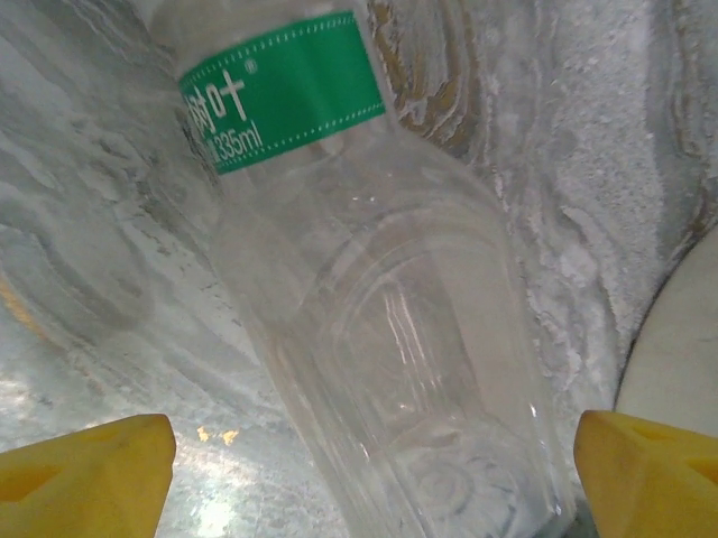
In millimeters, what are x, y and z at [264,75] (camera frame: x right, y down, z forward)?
(-16, -32, 72)

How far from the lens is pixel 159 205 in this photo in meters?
0.11

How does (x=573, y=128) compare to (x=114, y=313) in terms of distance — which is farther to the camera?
(x=573, y=128)

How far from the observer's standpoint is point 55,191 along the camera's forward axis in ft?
0.33

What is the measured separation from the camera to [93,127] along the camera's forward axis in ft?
0.33

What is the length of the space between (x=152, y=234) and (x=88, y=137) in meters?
0.03

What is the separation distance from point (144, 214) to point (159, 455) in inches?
2.24

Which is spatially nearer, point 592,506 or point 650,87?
point 592,506

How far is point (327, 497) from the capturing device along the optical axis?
14.7cm

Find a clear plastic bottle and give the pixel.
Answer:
(369, 303)

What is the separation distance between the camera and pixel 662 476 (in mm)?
65

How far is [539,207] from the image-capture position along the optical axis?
165mm

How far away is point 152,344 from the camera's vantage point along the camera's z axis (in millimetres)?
115

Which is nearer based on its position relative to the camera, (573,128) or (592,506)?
(592,506)

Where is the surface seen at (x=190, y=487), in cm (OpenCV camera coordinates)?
(-5.1, 6.3, 12.6)

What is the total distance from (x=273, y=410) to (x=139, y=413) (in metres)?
0.04

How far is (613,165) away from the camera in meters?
0.18
